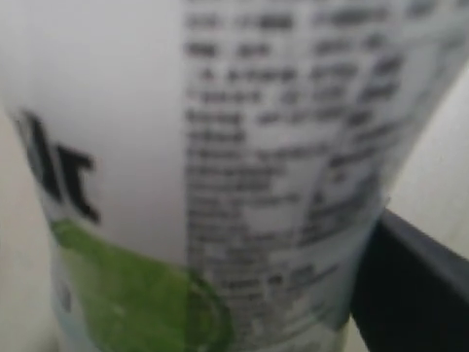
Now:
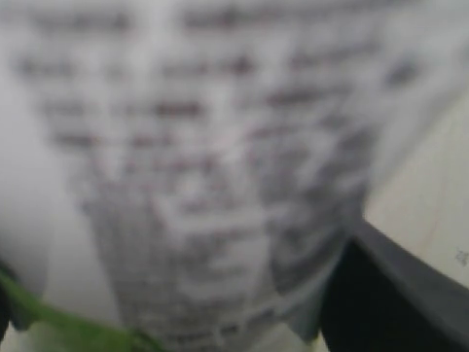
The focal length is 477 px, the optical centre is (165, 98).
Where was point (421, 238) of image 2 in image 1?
[453, 239]
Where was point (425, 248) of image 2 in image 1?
[456, 248]
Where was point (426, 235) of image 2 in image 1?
[458, 237]
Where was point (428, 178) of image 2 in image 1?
[461, 190]
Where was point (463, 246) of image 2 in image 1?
out of view
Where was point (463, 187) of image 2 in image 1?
out of view
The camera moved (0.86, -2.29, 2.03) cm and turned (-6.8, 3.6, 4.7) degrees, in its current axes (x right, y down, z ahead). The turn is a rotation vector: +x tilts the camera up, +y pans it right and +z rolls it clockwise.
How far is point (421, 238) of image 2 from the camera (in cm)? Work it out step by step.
In image 1: (453, 239)
Lens distortion: small
With the camera's turn undone = (453, 239) rotated by (6.8, -3.6, -4.7) degrees = (415, 154)
Shift in y = 154 - 238 = -84 px
Pixels from centre = 154 - 98 = 56 px
Depth = (focal length * move down - pixels from centre * move ahead) / shift = (477 * (-2.29) - 56 * 2.03) / (-84) = (-1092.33 - 113.68) / (-84) = -1206.01 / (-84) = 14.4 cm
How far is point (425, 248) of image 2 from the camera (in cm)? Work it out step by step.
In image 1: (456, 248)
Lens distortion: small
With the camera's turn undone = (456, 248) rotated by (6.8, -3.6, -4.7) degrees = (418, 162)
Shift in y = 162 - 248 = -86 px
Pixels from centre = 162 - 98 = 64 px
Depth = (focal length * move down - pixels from centre * move ahead) / shift = (477 * (-2.29) - 64 * 2.03) / (-86) = (-1092.33 - 129.92) / (-86) = -1222.25 / (-86) = 14.2 cm
